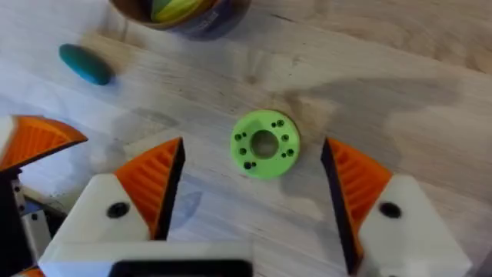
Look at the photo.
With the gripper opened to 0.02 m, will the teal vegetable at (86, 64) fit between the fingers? no
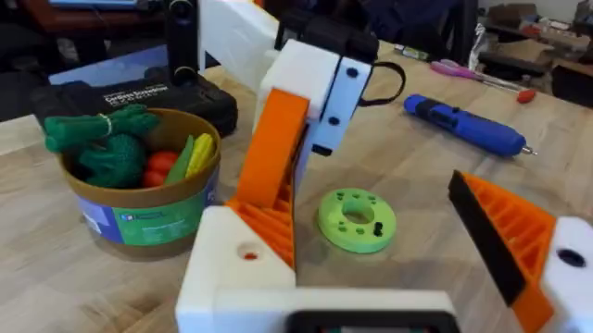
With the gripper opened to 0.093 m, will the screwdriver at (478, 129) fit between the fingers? yes
